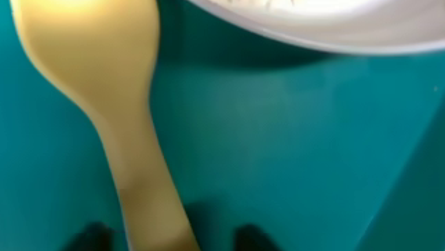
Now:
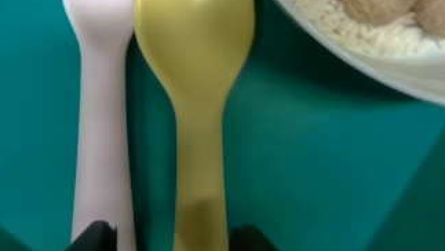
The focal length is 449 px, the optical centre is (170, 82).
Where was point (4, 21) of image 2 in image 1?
out of view
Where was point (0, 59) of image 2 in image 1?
out of view
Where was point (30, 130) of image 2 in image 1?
out of view
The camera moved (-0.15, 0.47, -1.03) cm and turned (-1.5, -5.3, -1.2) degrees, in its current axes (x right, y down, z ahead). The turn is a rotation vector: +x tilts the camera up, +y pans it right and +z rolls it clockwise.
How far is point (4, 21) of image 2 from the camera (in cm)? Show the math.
Match in image 1: out of view, so can't triangulate
Depth by eye ≈ 13.3 cm
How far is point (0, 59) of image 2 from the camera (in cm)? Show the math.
Match in image 1: out of view, so can't triangulate
Depth by eye ≈ 13.3 cm
